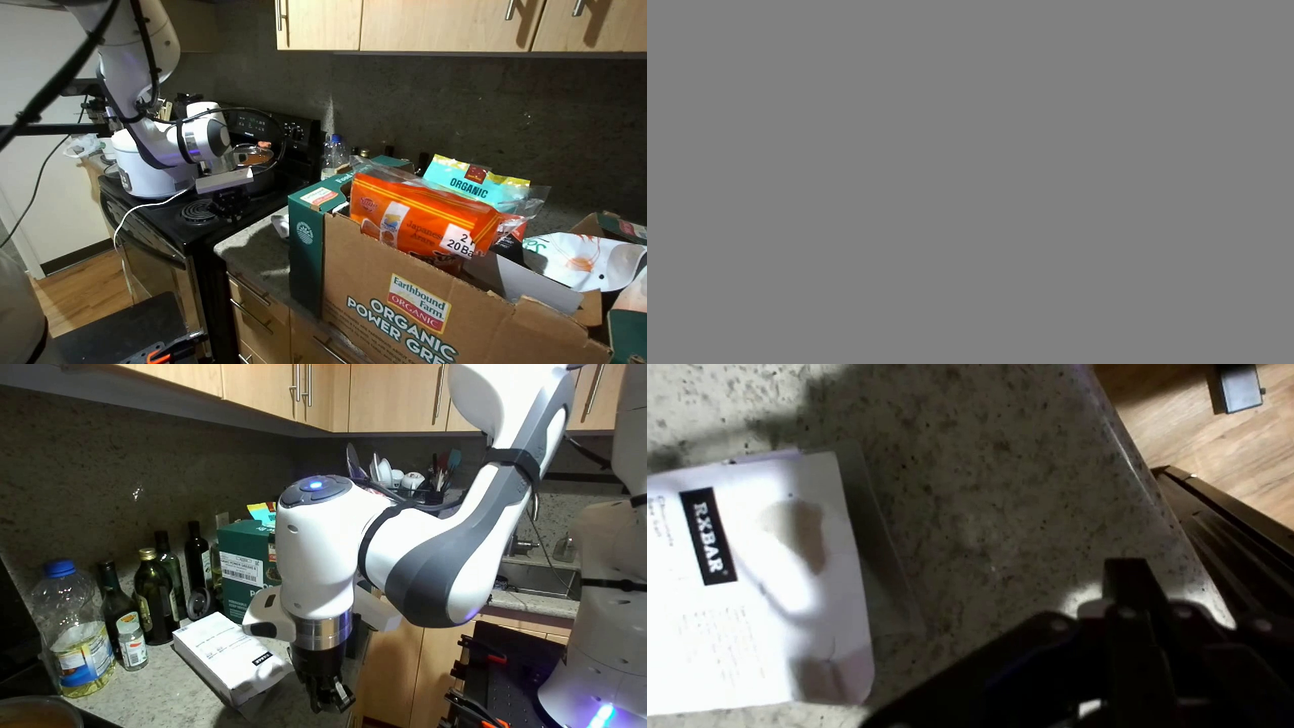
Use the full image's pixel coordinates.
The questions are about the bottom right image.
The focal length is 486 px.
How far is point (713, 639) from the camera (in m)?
0.246
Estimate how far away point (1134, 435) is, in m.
1.114
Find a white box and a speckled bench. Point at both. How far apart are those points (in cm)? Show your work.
White box: at (741, 641), depth ≈ 24.4 cm
Speckled bench: at (980, 515), depth ≈ 27.6 cm
Offset in the image plane ≈ 13.3 cm
Depth offset = 27.6 − 24.4 = 3.2 cm
Straight-line distance = √(offset in the image plane² + depth offset²) = √(13.3² + 3.2²) = 13.7 cm
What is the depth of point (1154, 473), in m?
1.077
